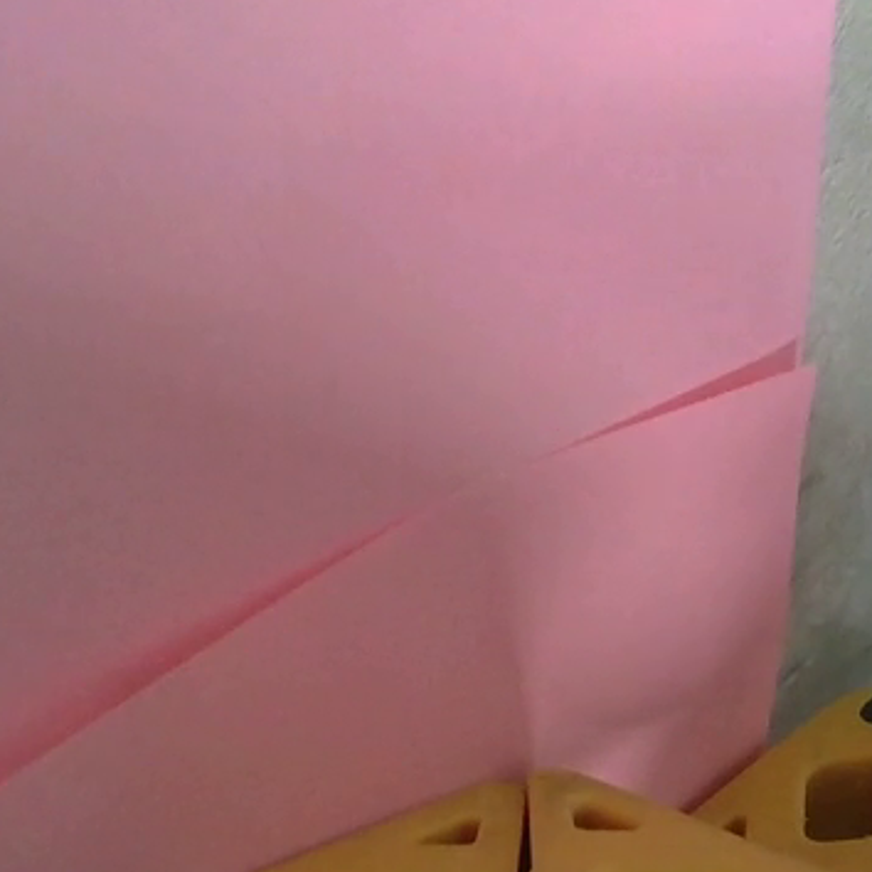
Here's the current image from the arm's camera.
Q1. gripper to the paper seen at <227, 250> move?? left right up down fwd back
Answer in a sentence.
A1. In gripper coordinates, the offset from the fingertips to the paper seen at <227, 250> is 17 mm left, 59 mm up and 13 mm back.

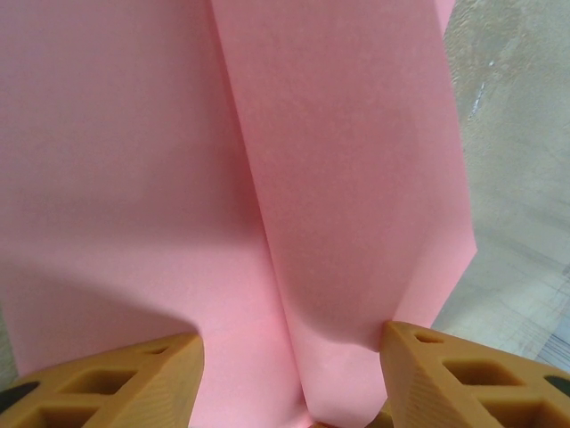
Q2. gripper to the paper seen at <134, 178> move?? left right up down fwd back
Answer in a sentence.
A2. In gripper coordinates, the offset from the fingertips to the paper seen at <134, 178> is 29 mm left, 49 mm up and 8 mm back.

